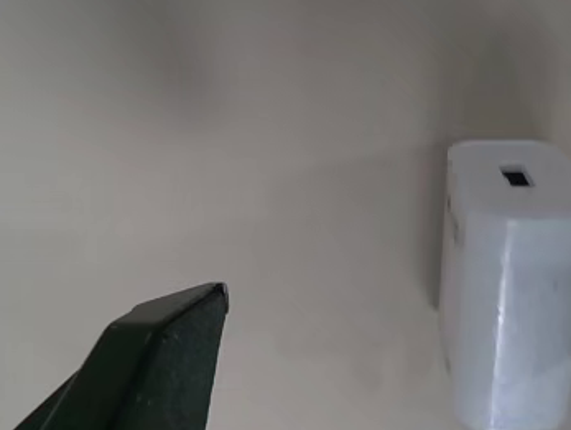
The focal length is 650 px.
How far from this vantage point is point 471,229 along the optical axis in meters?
0.11

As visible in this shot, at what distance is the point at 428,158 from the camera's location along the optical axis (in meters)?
0.13

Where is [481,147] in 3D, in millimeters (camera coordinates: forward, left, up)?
(125, -39, 13)

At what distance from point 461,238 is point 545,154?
0.03 meters

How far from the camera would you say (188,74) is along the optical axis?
129 mm

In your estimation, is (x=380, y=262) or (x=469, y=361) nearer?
(x=469, y=361)

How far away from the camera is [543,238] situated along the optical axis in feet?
0.34

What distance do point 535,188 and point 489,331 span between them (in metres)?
0.03

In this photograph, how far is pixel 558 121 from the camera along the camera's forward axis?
127 millimetres

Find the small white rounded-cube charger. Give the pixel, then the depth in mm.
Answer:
[517,287], 106 mm

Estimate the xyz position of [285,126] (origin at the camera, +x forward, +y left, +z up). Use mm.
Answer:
(132, 0, 18)

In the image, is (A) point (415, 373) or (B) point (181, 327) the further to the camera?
(A) point (415, 373)

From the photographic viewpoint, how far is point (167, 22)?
12.6 centimetres

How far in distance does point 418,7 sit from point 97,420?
0.09m

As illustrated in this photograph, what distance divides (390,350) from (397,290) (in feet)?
0.05

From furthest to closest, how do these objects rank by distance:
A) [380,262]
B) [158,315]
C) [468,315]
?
[380,262] > [468,315] > [158,315]

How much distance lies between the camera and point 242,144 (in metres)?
0.13

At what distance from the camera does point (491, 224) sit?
105 millimetres
